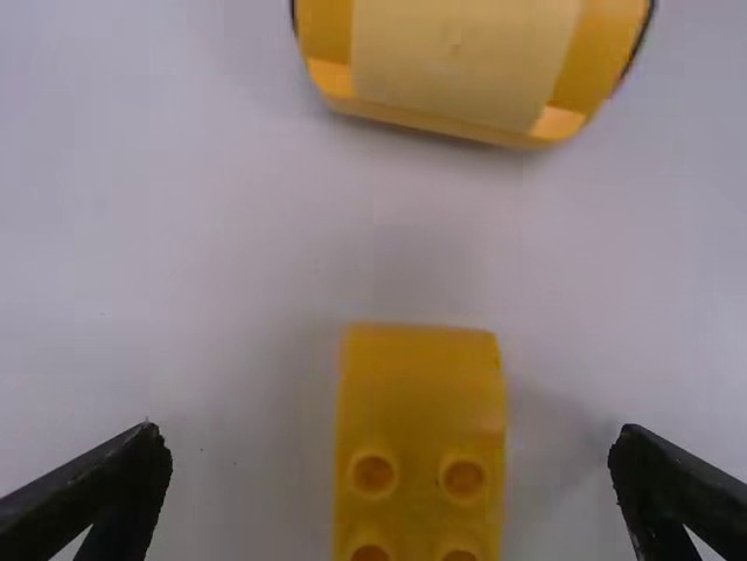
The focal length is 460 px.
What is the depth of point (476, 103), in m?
0.08
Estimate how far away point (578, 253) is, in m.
0.10
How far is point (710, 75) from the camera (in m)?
0.10
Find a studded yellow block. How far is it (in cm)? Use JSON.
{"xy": [421, 440], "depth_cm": 8.1}
